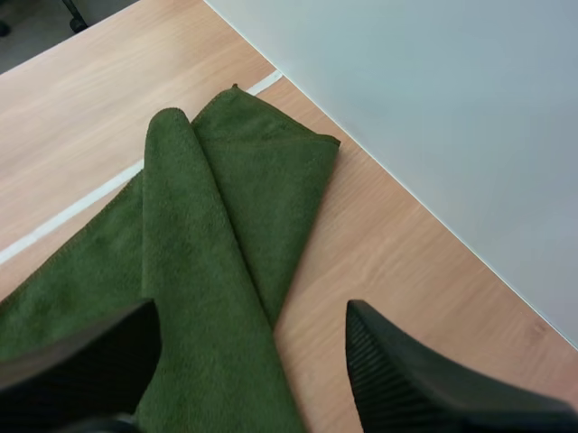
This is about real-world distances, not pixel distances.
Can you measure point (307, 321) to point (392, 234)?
Around 4.1 inches.
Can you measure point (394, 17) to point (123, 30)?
Around 13.3 inches.
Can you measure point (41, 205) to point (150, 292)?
Around 6.0 inches.
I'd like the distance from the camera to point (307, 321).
Depth: 11.2 inches.
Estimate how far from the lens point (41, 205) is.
It's about 13.1 inches away.
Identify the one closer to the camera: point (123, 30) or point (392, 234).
Closer: point (392, 234)
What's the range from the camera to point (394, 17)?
I'd estimate 8.9 inches.
